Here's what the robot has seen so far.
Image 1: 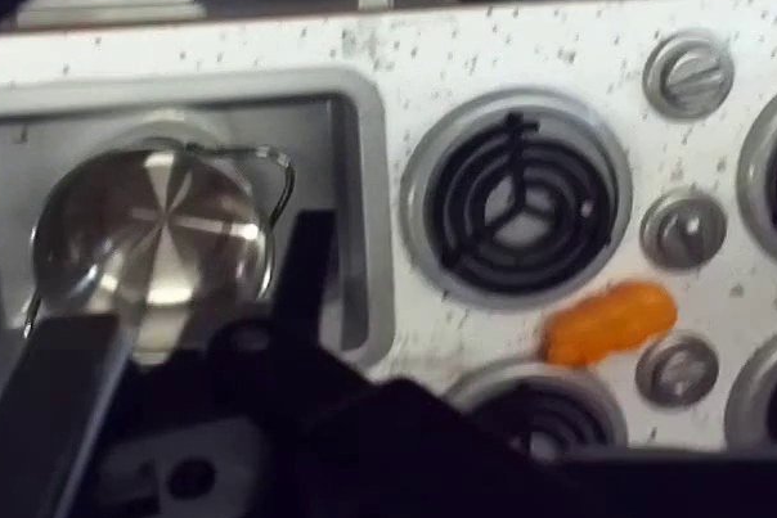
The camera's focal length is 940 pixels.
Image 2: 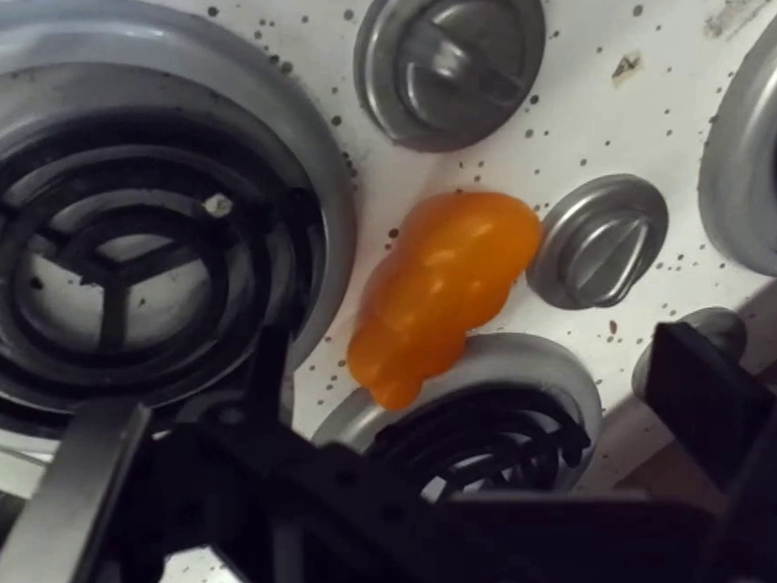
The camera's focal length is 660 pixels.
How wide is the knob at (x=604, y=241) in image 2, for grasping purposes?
5.3 cm
